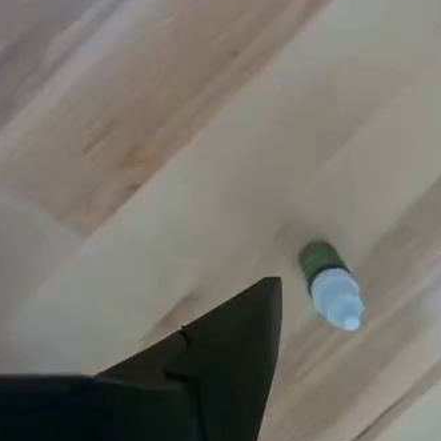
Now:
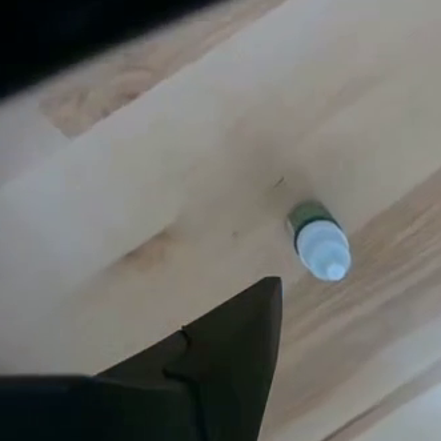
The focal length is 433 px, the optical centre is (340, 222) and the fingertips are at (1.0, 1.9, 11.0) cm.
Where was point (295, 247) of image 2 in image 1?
[308, 292]
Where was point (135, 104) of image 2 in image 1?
[139, 193]
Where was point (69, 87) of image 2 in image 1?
[76, 195]
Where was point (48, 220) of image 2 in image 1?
[81, 311]
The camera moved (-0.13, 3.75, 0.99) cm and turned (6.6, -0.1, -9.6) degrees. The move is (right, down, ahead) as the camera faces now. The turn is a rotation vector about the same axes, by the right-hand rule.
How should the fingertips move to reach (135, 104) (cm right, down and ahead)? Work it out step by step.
In image 1: (139, 193)
Lens distortion: small
Corrected for the turn = (139, 193) rotated by (-6.6, 0.1, 9.6) degrees = (144, 210)
Disparity in y = 210 - 104 = 106 px
Pixels from centre = 210 - 222 = -12 px
Depth = (focal length * move down - pixels from centre * move ahead) / disparity = (433 * 3.75 - (-12) * 0.99) / 106 = (1623.75 - (-11.88)) / 106 = 1635.63 / 106 = 15.4 cm
Right of the camera = (x - centre x) * depth / focal length = (135 - 340) * 15.4 / 433 = -7.3 cm
Down from the camera = (y - centre y) * depth / focal length = (104 - 222) * 15.4 / 433 = -4.2 cm
From the fingertips = (right, down, depth) - fingertips = (-7.3, -4.2, 15.4) - (1.0, 1.9, 11.0) = (-8.3, -6.1, 4.4) cm
Between the fingers? no
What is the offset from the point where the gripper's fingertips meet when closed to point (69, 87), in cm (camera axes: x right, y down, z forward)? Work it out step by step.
In image 1: (76, 195)
Lens distortion: small
Corrected for the turn = (76, 195) rotated by (-6.6, 0.1, 9.6) degrees = (83, 201)
Disparity in y = 201 - 87 = 114 px
Pixels from centre = 201 - 222 = -21 px
Depth = (focal length * move down - pixels from centre * move ahead) / disparity = (433 * 3.75 - (-21) * 0.99) / 114 = (1623.75 - (-20.79)) / 114 = 1644.54 / 114 = 14.4 cm
Right of the camera = (x - centre x) * depth / focal length = (69 - 340) * 14.4 / 433 = -9.0 cm
Down from the camera = (y - centre y) * depth / focal length = (87 - 222) * 14.4 / 433 = -4.5 cm
From the fingertips = (right, down, depth) - fingertips = (-9.0, -4.5, 14.4) - (1.0, 1.9, 11.0) = (-10.0, -6.4, 3.4) cm
Between the fingers? no
